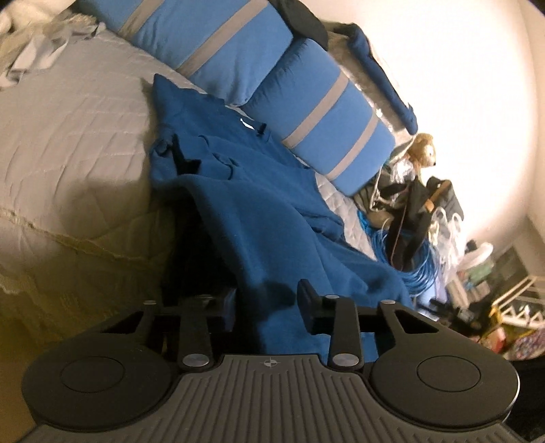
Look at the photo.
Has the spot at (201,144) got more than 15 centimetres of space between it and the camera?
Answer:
Yes
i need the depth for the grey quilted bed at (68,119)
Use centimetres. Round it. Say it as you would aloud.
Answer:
Twenty-one centimetres
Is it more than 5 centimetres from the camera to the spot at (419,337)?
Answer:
Yes
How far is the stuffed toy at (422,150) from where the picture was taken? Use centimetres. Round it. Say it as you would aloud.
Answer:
One hundred twelve centimetres
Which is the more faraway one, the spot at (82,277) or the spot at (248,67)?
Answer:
The spot at (248,67)
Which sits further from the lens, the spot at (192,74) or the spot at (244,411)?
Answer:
The spot at (192,74)
